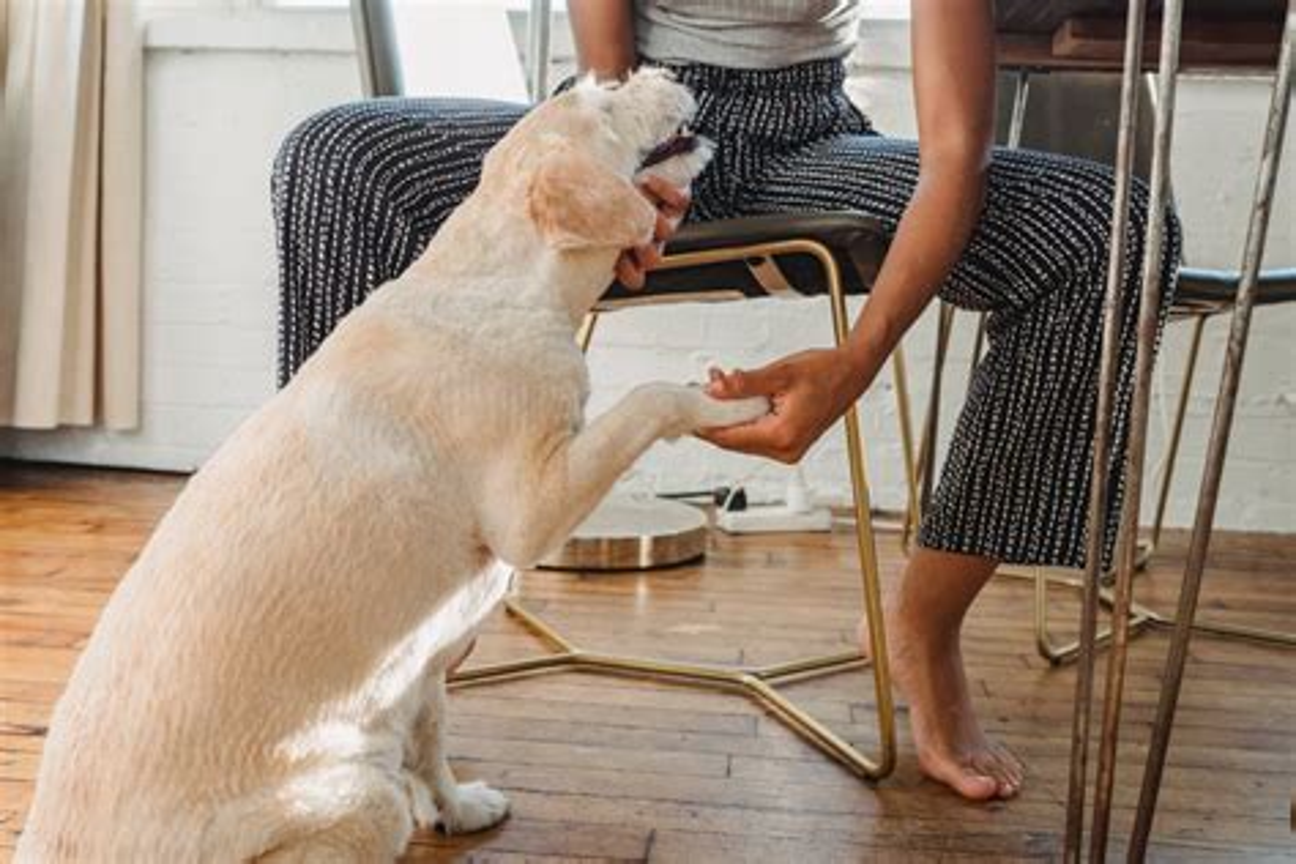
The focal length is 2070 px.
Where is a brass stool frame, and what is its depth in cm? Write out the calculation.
Position in the image: (775, 671)
Endpoints: (736, 687), (813, 244)
Apparent size = sqrt((813 - 736)^2 + (687 - 244)^2) = 450 px
Real size: about 48.6 cm
Distance = focal length * real size / apparent size = 2070 * 48.6 / 450 = 223.6 cm
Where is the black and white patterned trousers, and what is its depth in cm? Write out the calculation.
Position in the image: (783, 168)
Endpoints: (291, 143), (1127, 348)
Apparent size = sqrt((1127 - 291)^2 + (348 - 143)^2) = 861 px
Real size: about 82.7 cm
Distance = focal length * real size / apparent size = 2070 * 82.7 / 861 = 198.8 cm
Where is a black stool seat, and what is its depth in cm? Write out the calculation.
Position in the image: (761, 269)
Endpoints: (605, 293), (887, 239)
Apparent size = sqrt((887 - 605)^2 + (293 - 239)^2) = 287 px
Real size: about 28.2 cm
Distance = focal length * real size / apparent size = 2070 * 28.2 / 287 = 203.4 cm
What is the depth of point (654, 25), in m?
2.198
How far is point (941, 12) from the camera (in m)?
1.955
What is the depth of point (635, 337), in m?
3.430
